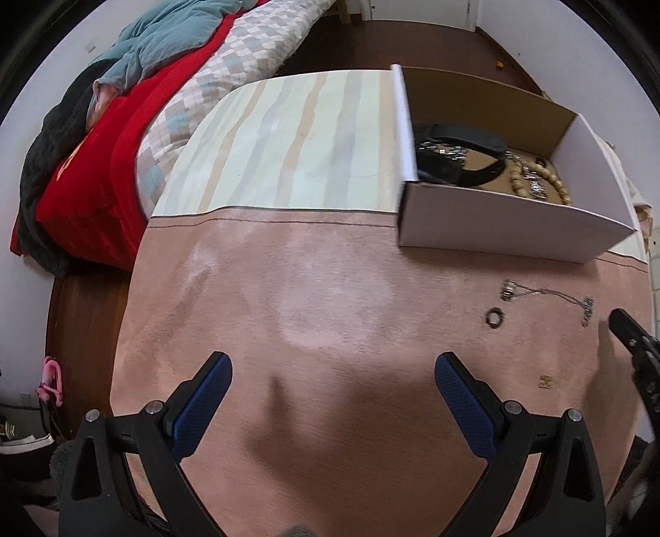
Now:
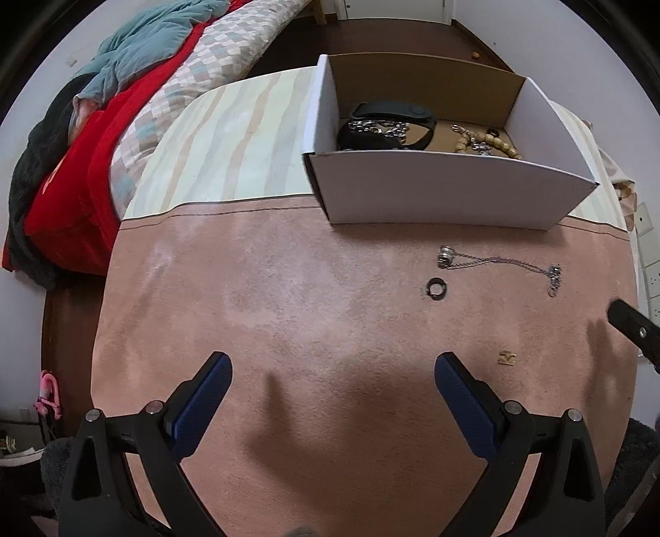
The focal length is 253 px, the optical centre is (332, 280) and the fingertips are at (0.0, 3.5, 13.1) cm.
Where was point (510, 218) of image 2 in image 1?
[558, 253]
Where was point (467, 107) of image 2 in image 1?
[521, 135]
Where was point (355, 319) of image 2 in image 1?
[422, 344]
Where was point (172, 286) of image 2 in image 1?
[217, 297]
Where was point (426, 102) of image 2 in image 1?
[485, 126]
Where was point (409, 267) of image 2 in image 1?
[472, 295]
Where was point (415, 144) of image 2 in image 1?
[480, 171]
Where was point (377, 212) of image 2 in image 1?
[448, 240]
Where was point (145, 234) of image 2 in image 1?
[181, 235]
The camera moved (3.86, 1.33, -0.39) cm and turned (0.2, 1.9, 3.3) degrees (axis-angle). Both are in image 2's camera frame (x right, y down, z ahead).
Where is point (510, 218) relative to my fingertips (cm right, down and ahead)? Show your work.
In image 1: (558, 253)
Lens distortion: too large to triangulate
Estimated depth ~ 13.9 cm
Right of the camera ~ 12.3 cm
Down from the camera ~ -4.3 cm
From the fingertips = (right, down, depth) - fingertips = (12.3, -4.3, 13.9) - (0.0, 3.5, 13.1) = (12.3, -7.8, 0.8) cm
Between the fingers? no
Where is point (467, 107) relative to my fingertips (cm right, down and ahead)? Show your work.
In image 1: (521, 135)
Lens distortion: too large to triangulate
Estimated depth ~ 16.2 cm
Right of the camera ~ 12.1 cm
Down from the camera ~ -15.4 cm
From the fingertips = (right, down, depth) - fingertips = (12.1, -15.4, 16.2) - (0.0, 3.5, 13.1) = (12.1, -18.9, 3.1) cm
Between the fingers? no
